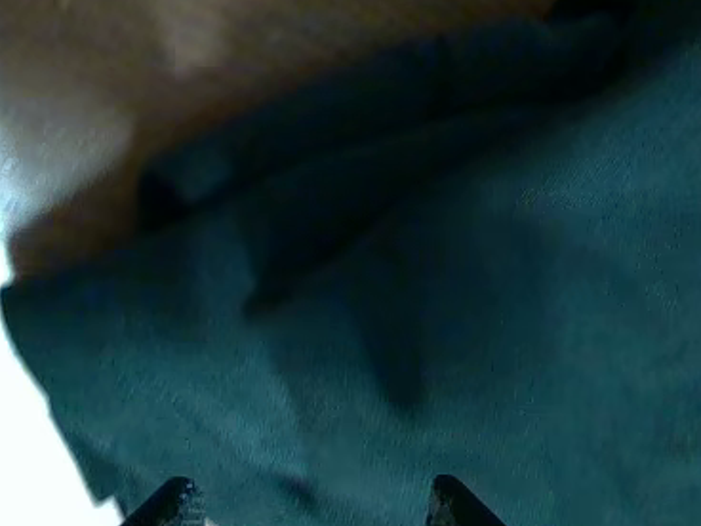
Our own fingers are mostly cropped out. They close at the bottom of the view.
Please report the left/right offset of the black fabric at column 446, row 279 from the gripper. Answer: Estimate: 1.2 inches to the right.
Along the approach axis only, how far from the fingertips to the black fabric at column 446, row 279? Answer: About 1.9 inches.
